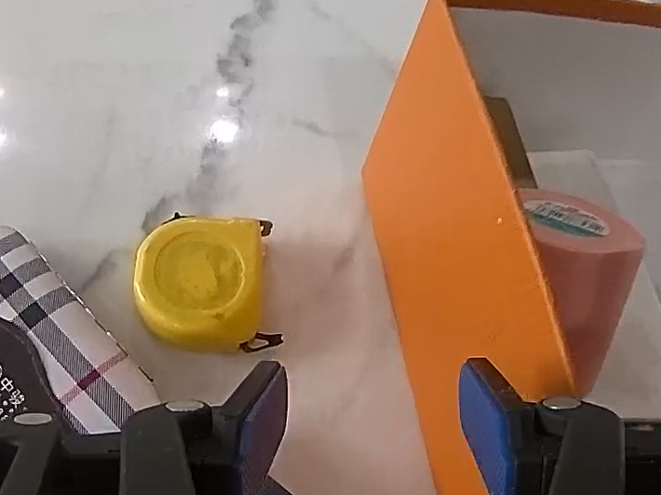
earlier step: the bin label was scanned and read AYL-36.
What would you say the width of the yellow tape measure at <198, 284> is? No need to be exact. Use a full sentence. The real-world width of the yellow tape measure at <198, 284> is close to 2 inches.
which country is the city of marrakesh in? morocco
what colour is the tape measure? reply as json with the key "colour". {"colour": "yellow"}
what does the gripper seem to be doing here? probably putting items into a box
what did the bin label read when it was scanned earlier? the bin label read AYL-36.
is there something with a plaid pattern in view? yes, there's a plaid item at the lower left.
